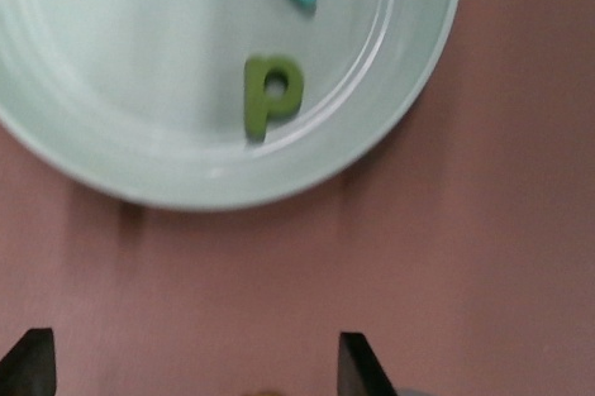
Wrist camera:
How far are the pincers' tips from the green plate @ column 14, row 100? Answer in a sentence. The green plate sits 110 mm from the gripper's fingertips.
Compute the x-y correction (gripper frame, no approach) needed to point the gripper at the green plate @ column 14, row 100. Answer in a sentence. In the gripper's own frame, pointing the fingers straight at the green plate @ column 14, row 100 calls for a shift of 70 mm left and 81 mm up.
